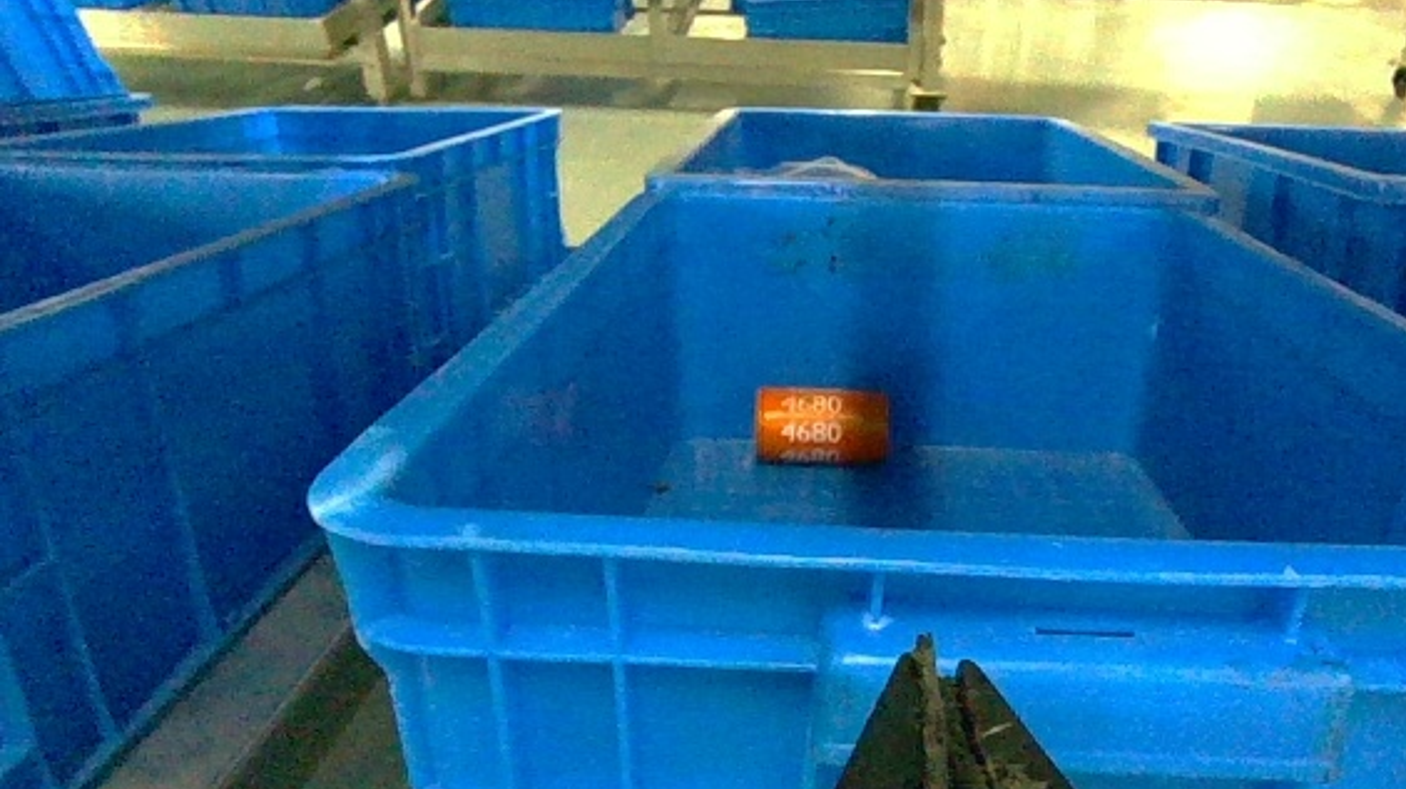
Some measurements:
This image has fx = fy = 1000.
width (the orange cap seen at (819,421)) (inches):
2
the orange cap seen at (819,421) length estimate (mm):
79
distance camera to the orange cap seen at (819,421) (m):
0.59
